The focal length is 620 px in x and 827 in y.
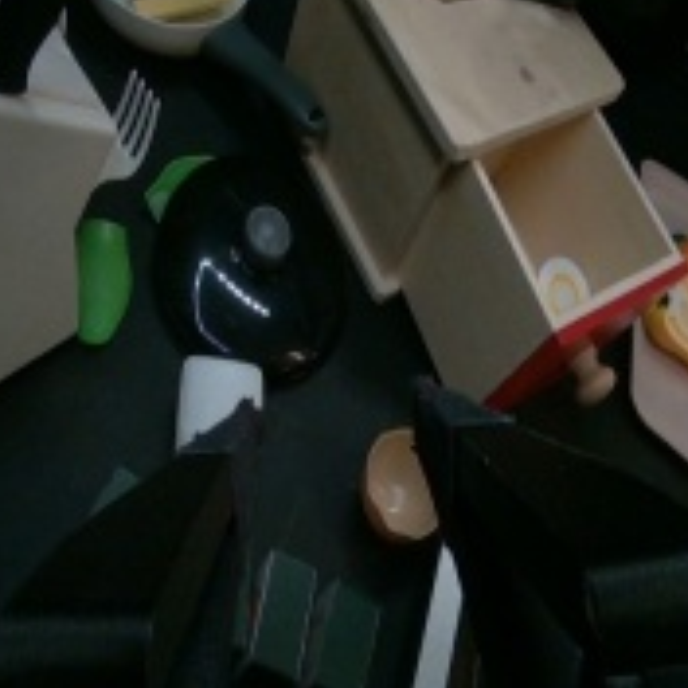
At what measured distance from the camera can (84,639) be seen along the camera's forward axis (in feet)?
0.23

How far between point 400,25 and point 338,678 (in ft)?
0.79

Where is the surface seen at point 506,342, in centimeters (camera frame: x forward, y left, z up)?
(31.6, -8.3, 0.1)

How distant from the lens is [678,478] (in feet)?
1.36

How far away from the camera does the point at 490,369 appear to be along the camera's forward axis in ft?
1.08

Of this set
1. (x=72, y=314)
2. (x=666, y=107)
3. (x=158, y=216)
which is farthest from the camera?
(x=666, y=107)

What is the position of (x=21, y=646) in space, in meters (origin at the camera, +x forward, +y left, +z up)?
(0.069, 0.037, -0.026)

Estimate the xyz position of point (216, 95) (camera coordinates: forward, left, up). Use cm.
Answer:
(40.1, 8.4, 12.4)

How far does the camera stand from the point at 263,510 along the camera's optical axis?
30.5 centimetres

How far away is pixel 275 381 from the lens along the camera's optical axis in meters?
0.33

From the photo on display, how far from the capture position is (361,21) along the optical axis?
33.6 centimetres

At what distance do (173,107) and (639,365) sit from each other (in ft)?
1.12

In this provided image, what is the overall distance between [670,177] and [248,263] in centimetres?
40.1

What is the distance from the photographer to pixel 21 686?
0.07m

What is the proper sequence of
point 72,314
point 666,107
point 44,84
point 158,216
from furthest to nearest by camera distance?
point 666,107, point 158,216, point 72,314, point 44,84

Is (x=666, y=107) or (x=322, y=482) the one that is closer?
(x=322, y=482)

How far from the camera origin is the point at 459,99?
1.022 feet

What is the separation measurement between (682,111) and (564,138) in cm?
28.3

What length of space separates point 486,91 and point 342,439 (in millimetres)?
159

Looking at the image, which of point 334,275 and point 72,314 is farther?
point 334,275

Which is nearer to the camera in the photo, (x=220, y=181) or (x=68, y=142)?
(x=68, y=142)

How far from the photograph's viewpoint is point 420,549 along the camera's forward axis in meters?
0.32
